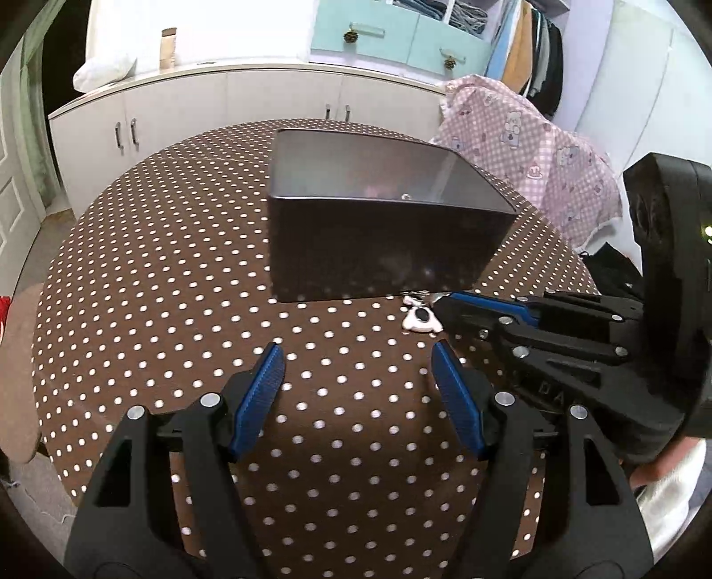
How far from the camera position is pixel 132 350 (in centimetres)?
10.5

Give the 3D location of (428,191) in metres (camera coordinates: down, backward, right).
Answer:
(-0.042, -0.131, 0.035)

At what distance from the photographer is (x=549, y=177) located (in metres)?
0.651

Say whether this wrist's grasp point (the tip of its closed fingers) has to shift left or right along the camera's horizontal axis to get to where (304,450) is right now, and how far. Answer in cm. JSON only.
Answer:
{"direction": "left", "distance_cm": 2.2}

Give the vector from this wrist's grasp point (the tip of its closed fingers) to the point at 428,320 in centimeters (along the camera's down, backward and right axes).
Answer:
(-0.9, -2.3, 4.1)

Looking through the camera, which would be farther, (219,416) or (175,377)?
(175,377)

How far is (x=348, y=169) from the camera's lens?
0.130 meters

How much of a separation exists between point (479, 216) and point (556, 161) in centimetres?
78.4

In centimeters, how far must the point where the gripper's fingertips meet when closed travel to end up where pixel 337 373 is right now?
1.6

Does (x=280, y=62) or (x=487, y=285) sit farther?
(x=280, y=62)

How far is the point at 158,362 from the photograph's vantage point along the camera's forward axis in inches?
4.16

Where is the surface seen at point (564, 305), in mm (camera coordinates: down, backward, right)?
(17, -122, 116)

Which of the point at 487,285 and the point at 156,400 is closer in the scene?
the point at 156,400

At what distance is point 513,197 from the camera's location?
32.5 centimetres

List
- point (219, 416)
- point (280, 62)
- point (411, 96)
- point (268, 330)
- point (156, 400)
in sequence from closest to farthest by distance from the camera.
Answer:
point (219, 416) < point (156, 400) < point (268, 330) < point (280, 62) < point (411, 96)

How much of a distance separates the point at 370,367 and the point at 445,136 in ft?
3.438

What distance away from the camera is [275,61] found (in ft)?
2.209

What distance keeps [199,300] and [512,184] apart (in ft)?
2.835

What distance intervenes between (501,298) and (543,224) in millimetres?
186

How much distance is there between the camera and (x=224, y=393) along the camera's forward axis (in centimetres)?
7.9

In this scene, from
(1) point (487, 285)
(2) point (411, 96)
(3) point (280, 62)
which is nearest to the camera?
(1) point (487, 285)

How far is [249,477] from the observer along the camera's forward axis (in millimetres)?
83

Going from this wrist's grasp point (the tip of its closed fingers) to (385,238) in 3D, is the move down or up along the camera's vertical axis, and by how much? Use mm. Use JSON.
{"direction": "up", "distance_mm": 52}

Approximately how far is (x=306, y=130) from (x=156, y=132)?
2.850ft

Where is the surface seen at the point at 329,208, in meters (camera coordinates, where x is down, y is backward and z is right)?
(-0.027, -0.110, -0.011)

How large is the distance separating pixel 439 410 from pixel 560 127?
1540 mm

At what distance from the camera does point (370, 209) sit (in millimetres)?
115
